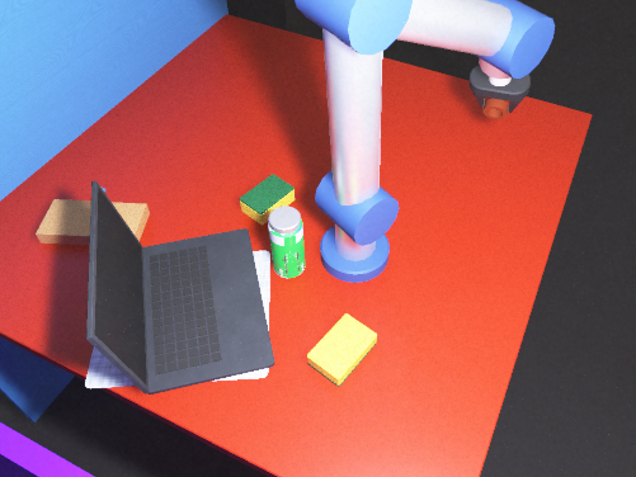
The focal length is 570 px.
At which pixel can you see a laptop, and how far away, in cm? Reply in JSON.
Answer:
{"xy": [173, 305], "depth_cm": 107.9}

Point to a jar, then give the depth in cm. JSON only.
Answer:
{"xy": [287, 241], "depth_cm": 103.5}

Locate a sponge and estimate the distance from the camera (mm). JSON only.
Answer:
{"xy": [342, 349], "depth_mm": 990}

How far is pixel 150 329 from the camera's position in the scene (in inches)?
41.28

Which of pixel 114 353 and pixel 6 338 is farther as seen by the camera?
pixel 6 338

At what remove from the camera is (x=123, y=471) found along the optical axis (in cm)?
155.4

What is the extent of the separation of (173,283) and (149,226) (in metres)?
0.176

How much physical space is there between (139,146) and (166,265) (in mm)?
392

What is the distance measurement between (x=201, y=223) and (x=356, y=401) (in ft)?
1.665

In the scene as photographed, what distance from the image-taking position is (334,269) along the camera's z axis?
110.3 centimetres

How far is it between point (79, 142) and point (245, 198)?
18.94 inches

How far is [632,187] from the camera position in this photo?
218.4 cm

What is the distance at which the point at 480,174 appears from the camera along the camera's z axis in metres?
1.303

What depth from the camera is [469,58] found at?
2.765 meters

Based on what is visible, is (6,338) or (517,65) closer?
(517,65)

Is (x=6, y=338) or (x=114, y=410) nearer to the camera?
(x=6, y=338)

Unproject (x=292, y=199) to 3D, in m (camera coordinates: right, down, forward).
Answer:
(-0.055, -0.085, 1.253)

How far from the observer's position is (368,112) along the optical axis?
32.68 inches

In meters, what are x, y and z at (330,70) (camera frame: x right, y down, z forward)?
(0.018, -0.232, 0.788)

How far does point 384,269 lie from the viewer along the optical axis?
113.0cm
